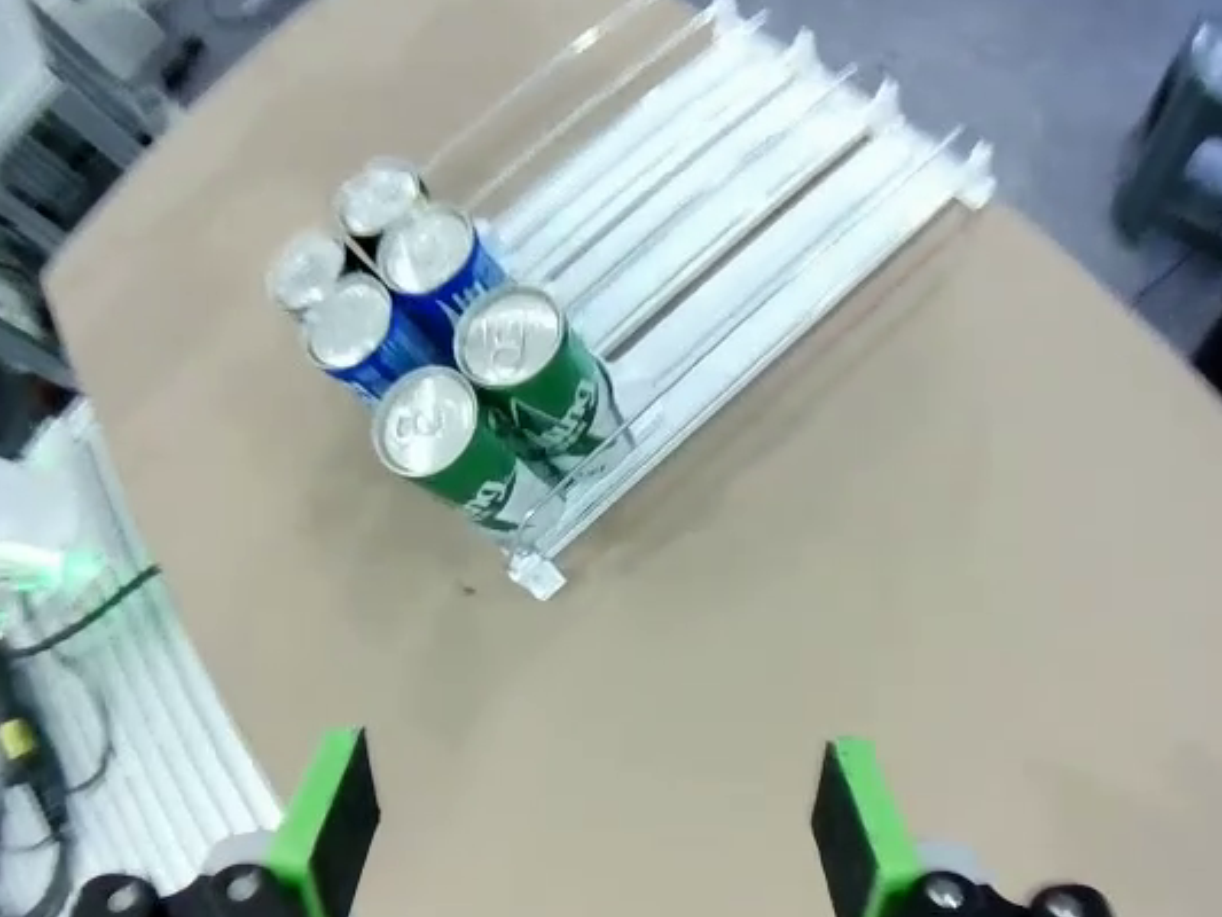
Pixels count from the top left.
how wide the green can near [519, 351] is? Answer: 4.7 cm.
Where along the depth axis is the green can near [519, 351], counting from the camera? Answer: 35.6 cm.
